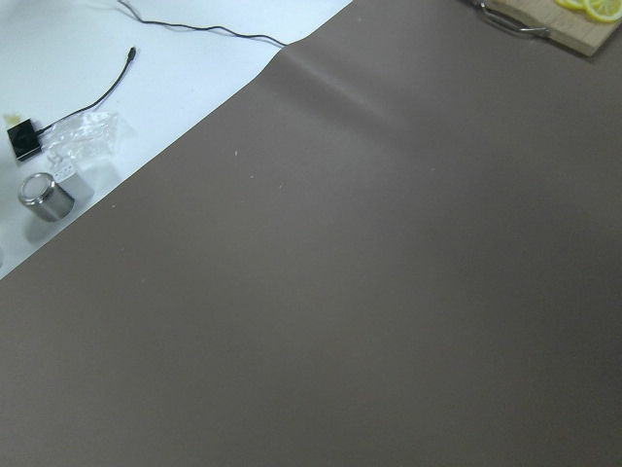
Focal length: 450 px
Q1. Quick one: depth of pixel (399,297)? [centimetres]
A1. 46.5 centimetres

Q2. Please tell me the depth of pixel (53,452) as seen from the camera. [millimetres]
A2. 432 millimetres

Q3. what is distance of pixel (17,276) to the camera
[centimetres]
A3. 52.1 centimetres

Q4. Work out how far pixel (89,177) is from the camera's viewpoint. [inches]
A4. 27.3 inches

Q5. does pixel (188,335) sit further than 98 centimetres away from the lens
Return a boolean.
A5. false

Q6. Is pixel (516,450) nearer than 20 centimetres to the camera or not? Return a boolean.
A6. false

